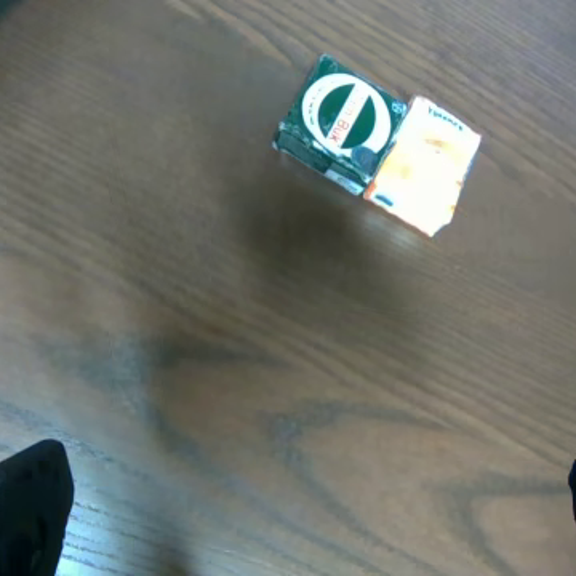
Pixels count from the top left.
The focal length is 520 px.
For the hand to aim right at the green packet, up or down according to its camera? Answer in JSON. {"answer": "up"}
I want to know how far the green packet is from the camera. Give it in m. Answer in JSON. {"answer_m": 0.307}
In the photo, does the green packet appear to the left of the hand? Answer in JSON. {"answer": false}
